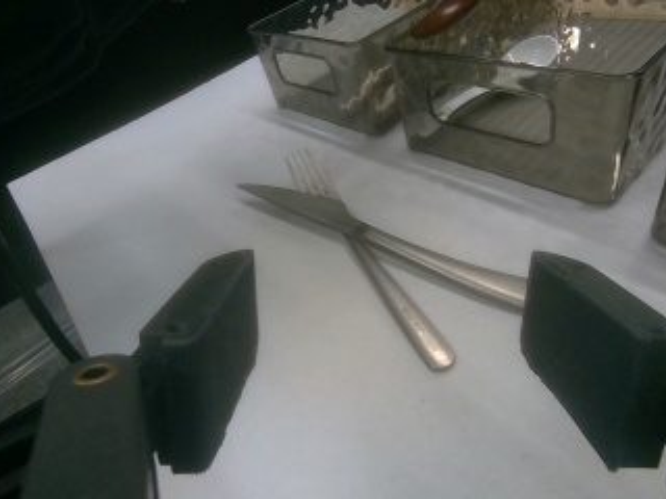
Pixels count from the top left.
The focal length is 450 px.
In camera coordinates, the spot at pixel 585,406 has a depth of eight centimetres.
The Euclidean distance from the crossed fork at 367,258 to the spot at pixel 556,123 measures twelve centimetres.
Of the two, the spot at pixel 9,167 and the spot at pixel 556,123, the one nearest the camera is the spot at pixel 556,123.
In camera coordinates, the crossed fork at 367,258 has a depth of twenty-six centimetres.
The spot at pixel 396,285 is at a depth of twenty-four centimetres.
